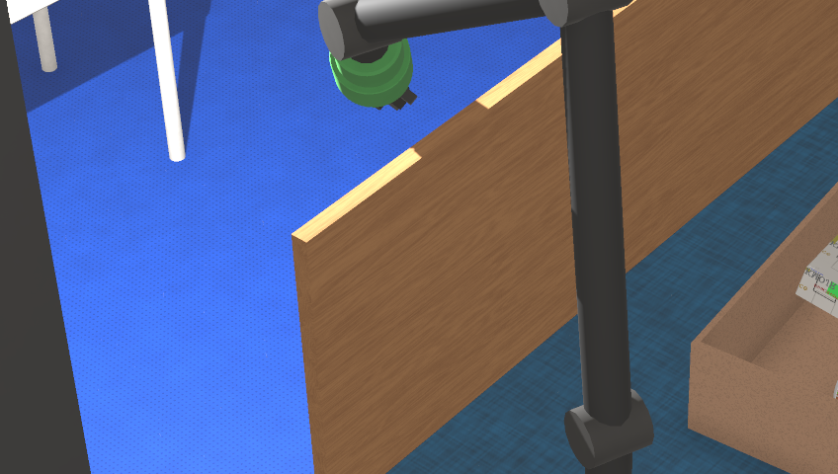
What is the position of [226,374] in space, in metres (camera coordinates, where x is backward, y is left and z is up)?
(-3.864, 0.301, -0.216)

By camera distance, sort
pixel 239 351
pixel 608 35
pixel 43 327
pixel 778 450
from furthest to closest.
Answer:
pixel 239 351
pixel 43 327
pixel 778 450
pixel 608 35

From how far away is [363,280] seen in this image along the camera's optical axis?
245.0cm

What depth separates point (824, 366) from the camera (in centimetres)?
263.8

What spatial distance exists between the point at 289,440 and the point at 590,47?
176.5 cm

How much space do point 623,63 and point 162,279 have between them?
154.2 centimetres

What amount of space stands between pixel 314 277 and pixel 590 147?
370 mm

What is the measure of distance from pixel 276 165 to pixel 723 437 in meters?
1.838

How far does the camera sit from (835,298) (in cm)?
252.3

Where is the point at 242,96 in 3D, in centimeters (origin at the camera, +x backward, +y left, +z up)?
(-443.1, 31.7, 25.3)

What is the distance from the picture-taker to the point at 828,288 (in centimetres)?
252.3

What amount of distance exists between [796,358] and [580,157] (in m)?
0.605

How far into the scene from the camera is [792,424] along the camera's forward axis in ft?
8.135

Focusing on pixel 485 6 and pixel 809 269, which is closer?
pixel 485 6

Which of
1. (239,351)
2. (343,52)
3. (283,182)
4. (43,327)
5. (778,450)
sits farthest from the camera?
(283,182)

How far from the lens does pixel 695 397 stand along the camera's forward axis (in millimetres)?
2545

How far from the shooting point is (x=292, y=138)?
4328mm

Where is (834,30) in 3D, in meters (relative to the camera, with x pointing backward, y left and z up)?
(-3.033, -0.511, 0.255)

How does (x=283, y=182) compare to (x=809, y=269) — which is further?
(x=283, y=182)

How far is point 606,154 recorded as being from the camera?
2.141m

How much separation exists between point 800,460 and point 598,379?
0.328 metres

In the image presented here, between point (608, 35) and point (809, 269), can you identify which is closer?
point (608, 35)

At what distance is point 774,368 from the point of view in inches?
103.91
